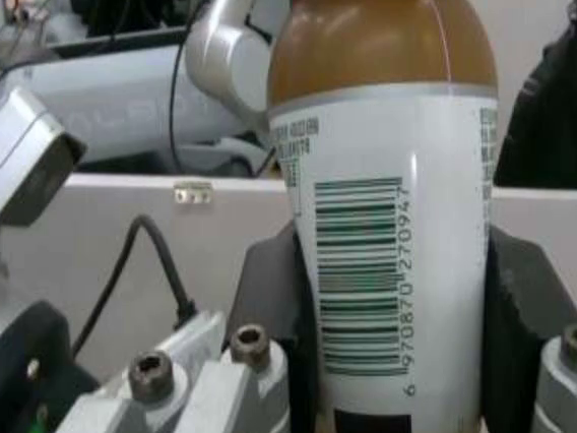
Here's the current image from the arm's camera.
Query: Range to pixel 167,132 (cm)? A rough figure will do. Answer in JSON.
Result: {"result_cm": 95}
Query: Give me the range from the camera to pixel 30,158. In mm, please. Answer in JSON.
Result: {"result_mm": 233}
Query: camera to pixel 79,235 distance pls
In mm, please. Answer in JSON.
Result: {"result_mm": 621}
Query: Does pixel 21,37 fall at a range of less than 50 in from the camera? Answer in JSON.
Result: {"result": false}
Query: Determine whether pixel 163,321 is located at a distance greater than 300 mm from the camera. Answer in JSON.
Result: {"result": true}
